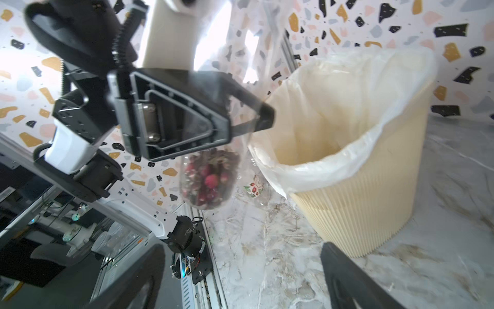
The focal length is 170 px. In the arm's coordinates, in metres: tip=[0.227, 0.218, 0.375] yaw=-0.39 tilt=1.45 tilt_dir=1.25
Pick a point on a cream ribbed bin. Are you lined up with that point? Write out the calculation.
Cream ribbed bin: pixel (357, 211)
Spot straight below the gripper: below the picture
Error right in the picture ~ 0.089 m
Error up in the picture ~ 0.120 m
Picture right, in the arm's axes = (cos(yaw), sin(yaw)) = (cos(-0.39), sin(-0.39)) = (0.925, -0.380)
Picture up, in the arm's axes = (-sin(yaw), cos(yaw)) = (0.380, 0.925)
Move = error right * picture right + error up * picture up = 0.089 * (0.925, -0.380) + 0.120 * (0.380, 0.925) = (0.128, 0.077) m
Goal = tip + move = (0.227, 0.218) + (0.128, 0.077) = (0.355, 0.295) m
Length of the move = sqrt(0.128**2 + 0.077**2) = 0.149 m
Lined up (within 0.02 m)? 0.149 >= 0.02, so no
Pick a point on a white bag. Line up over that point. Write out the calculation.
White bag: pixel (347, 92)
Spot straight below the gripper: below the picture
Error right in the picture ~ 0.177 m
Error up in the picture ~ 0.309 m
Picture right, in the arm's axes = (cos(yaw), sin(yaw)) = (cos(-0.39), sin(-0.39)) = (0.925, -0.380)
Picture up, in the arm's axes = (-sin(yaw), cos(yaw)) = (0.380, 0.925)
Move = error right * picture right + error up * picture up = 0.177 * (0.925, -0.380) + 0.309 * (0.380, 0.925) = (0.281, 0.219) m
Goal = tip + move = (0.227, 0.218) + (0.281, 0.219) = (0.508, 0.437) m
Length of the move = sqrt(0.281**2 + 0.219**2) = 0.356 m
Lined up before the move (within 0.02 m)? 0.356 >= 0.02, so no
